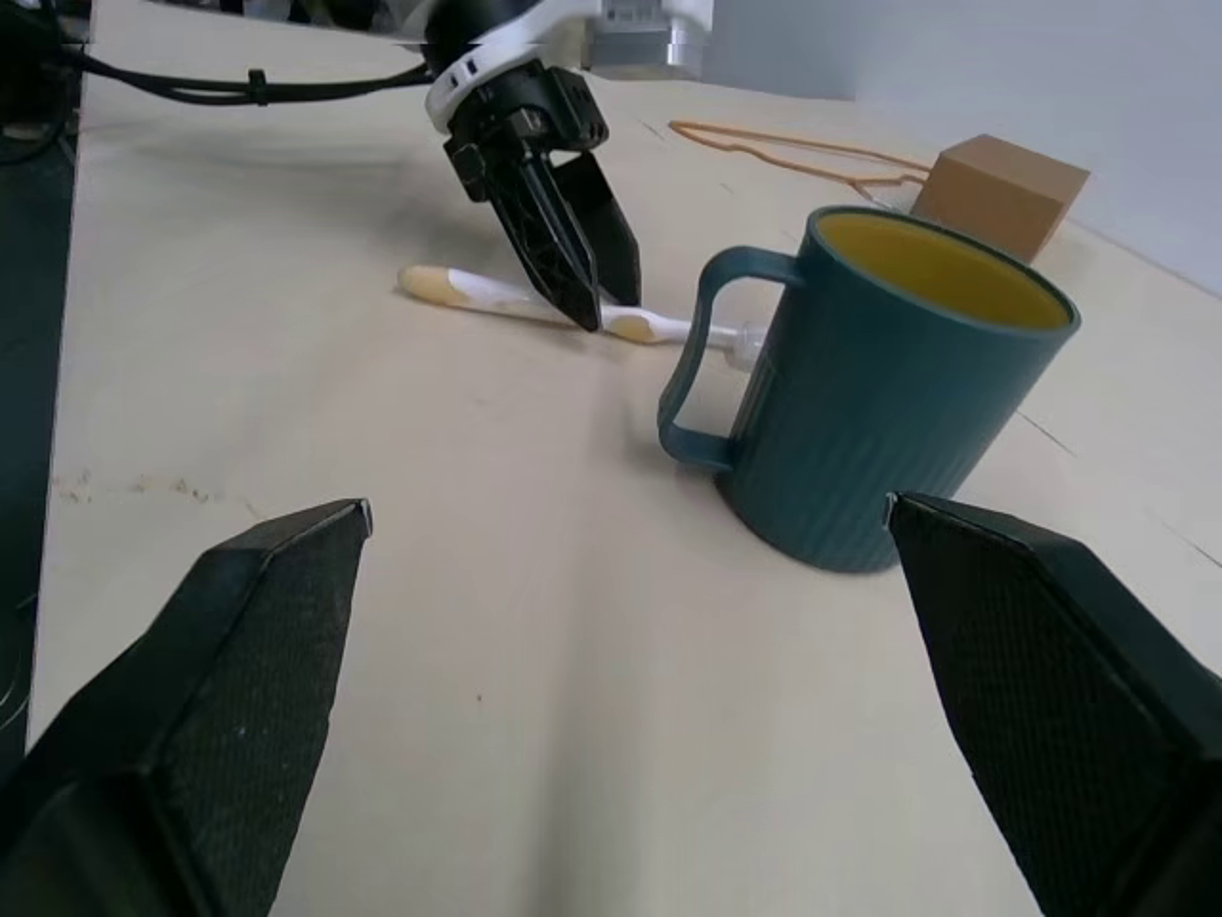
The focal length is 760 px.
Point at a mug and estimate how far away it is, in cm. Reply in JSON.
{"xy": [913, 335], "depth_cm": 19.0}
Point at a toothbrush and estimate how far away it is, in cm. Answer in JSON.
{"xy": [451, 287], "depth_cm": 31.5}
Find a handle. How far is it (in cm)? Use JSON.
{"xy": [701, 449], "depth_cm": 25.0}
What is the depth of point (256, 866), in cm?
6.8
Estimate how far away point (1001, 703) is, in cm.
7.6
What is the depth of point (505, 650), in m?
0.200
